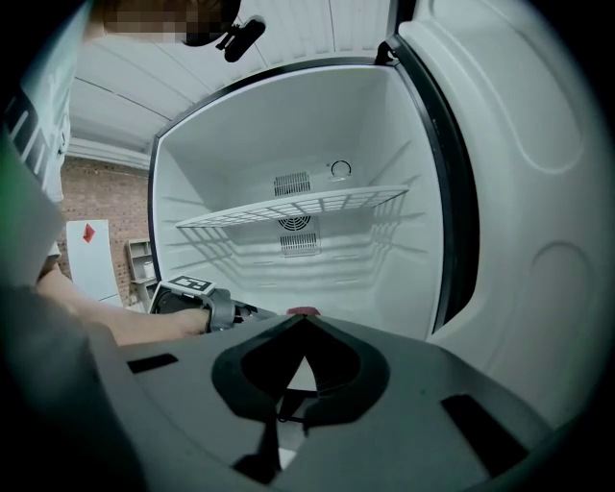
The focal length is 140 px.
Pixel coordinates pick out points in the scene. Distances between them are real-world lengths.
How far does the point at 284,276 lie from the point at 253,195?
21.9 cm

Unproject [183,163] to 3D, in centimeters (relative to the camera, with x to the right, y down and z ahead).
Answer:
(-23.9, -15.9, 20.7)

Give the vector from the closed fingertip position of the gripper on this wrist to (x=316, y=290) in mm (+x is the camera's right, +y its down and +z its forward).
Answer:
(32, 60, 245)

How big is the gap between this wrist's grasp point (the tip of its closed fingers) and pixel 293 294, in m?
0.265

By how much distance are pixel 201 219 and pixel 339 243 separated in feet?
0.909

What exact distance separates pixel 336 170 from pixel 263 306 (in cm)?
39.3

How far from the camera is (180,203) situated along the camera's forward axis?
0.215m

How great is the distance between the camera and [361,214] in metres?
0.314

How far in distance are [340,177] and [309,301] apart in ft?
1.024

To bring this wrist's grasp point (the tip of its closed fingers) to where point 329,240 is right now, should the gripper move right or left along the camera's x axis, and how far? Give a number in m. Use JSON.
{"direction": "right", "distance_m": 0.060}

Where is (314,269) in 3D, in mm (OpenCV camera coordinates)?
(20, 58, 346)

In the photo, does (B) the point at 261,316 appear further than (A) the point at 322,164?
No

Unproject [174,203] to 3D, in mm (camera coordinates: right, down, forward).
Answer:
(-241, -78, 204)

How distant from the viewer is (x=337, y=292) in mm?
345

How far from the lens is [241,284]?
365mm

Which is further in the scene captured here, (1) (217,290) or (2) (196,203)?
(2) (196,203)

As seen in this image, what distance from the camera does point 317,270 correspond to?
0.345m

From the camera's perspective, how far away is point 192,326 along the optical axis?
0.126 m

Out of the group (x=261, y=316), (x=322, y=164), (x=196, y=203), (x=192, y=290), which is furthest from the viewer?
(x=322, y=164)

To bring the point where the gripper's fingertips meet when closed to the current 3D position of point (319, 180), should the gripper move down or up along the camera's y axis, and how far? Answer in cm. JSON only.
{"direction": "up", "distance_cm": 20.6}

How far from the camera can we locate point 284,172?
0.325 metres

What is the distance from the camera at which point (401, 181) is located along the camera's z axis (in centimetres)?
15.8

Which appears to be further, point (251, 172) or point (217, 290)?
point (251, 172)

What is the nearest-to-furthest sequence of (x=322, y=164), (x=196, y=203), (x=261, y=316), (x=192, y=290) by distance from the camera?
(x=192, y=290) < (x=261, y=316) < (x=196, y=203) < (x=322, y=164)

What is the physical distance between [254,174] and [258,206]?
0.708 feet

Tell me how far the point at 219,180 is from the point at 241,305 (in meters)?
0.297

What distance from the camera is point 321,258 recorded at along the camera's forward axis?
340mm
